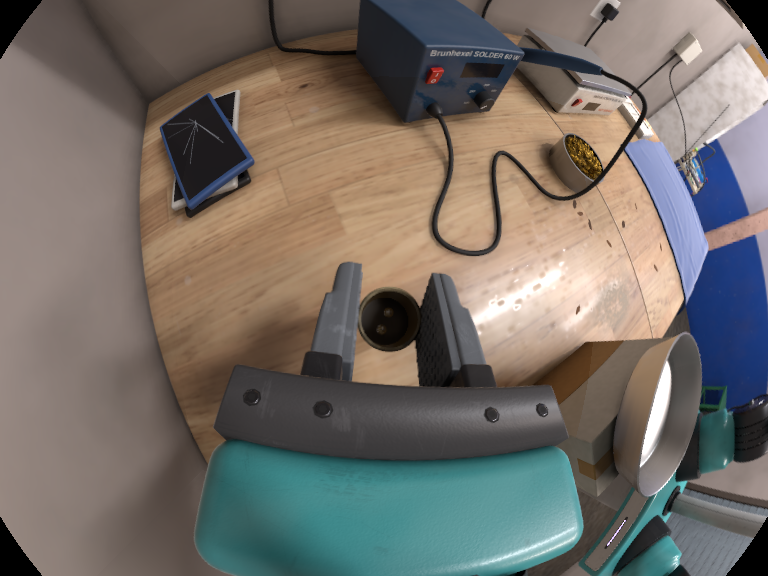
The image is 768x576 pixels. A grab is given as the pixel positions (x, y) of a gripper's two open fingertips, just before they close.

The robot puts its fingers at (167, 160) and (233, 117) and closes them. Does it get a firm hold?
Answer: Yes

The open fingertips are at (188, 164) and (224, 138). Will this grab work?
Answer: No

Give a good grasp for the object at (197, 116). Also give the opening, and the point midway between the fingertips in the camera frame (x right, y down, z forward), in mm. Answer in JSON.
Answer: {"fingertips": [[170, 178], [244, 126]], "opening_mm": 87, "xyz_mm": [-168, -129, 193]}

